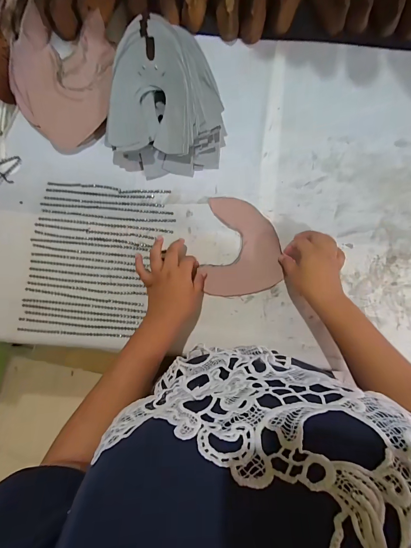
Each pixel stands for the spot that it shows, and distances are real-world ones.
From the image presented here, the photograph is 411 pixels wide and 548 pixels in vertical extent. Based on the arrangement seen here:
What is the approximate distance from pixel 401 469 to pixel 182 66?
0.534 metres

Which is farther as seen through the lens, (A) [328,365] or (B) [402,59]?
(B) [402,59]

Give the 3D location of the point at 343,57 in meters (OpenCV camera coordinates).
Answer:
(0.251, -0.394, 0.502)

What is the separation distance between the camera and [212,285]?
1.526 feet

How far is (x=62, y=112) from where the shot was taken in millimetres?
489

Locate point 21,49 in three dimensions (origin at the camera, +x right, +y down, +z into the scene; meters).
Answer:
(-0.318, -0.388, 0.477)

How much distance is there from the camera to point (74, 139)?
49.1 centimetres

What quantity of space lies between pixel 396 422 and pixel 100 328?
0.412 metres

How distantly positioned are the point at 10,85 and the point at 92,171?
20.2cm

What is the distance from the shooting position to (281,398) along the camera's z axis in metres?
0.199

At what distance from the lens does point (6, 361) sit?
1233 millimetres

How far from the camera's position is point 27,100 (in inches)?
19.12

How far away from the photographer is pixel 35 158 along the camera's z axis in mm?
497

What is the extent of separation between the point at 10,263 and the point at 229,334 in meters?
0.395

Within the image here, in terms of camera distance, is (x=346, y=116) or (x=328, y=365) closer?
(x=328, y=365)

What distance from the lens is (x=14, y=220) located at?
488 millimetres

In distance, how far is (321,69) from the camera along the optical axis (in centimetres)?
50.3

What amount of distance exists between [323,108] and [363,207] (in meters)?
0.195

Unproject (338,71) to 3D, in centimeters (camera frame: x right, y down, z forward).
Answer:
(24.2, -36.7, 50.1)

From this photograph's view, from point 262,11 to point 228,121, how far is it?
18.5 cm
